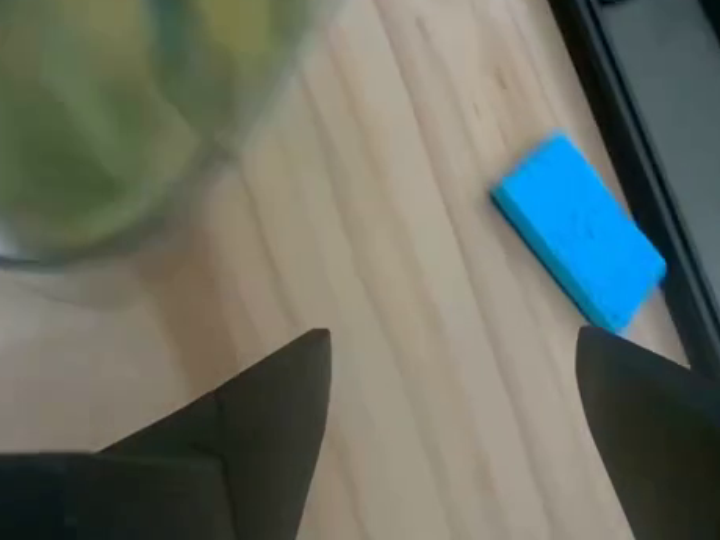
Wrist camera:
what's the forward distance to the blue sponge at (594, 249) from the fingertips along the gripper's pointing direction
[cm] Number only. 16.7
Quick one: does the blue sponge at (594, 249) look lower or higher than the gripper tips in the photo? higher
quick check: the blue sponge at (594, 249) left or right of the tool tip right
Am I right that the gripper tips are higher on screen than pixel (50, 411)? yes
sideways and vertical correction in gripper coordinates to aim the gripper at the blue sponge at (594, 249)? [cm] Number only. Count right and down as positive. [9.0, 3.6]
